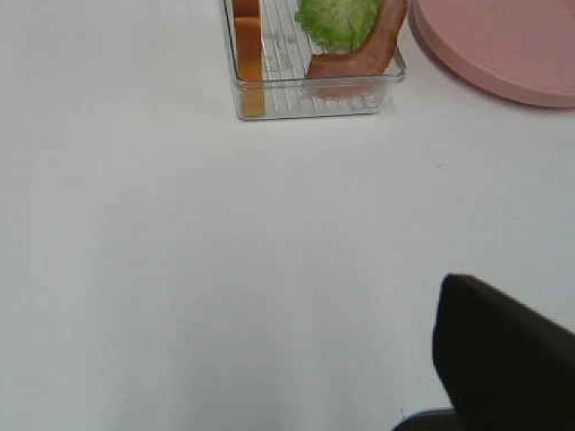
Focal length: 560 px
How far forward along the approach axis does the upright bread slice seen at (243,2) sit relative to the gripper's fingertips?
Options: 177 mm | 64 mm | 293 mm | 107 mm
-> 293 mm
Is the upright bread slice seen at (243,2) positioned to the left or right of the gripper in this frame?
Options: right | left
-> right
